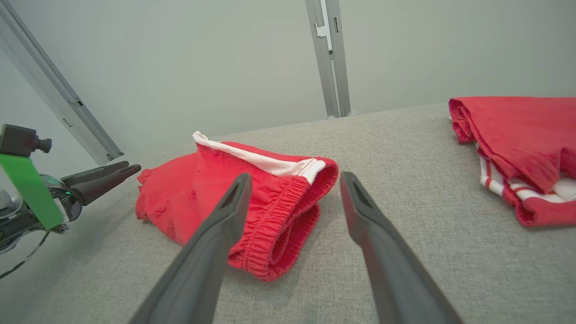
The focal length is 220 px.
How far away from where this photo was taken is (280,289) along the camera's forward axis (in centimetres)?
17.5

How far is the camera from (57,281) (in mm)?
251

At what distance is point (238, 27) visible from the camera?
1.970 feet

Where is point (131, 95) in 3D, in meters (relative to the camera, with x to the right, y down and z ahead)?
(-0.576, -0.243, 0.802)

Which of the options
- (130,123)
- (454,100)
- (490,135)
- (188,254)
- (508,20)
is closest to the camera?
(188,254)

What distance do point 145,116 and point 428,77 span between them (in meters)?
0.960

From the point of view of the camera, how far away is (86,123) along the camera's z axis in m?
0.865

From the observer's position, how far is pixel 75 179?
0.897 feet

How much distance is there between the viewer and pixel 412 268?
2.47 inches

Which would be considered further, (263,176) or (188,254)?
(263,176)

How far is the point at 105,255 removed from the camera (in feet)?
0.855

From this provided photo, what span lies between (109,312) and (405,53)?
0.716 metres

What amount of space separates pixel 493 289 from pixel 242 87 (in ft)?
2.307

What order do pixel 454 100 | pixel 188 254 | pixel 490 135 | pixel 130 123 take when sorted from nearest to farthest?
pixel 188 254 < pixel 490 135 < pixel 454 100 < pixel 130 123

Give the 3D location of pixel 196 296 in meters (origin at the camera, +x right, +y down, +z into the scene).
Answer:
(-0.024, 0.035, 0.057)

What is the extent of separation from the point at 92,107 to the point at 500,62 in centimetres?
135.7

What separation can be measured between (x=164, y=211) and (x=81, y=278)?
13.0 cm

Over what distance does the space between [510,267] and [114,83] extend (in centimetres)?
107.1

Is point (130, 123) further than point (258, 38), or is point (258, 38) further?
point (130, 123)

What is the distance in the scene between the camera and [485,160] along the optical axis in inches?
8.44

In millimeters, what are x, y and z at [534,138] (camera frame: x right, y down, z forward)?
(216, -20, 186)

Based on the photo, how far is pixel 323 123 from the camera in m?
0.409

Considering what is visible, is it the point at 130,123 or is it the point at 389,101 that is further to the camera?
the point at 130,123
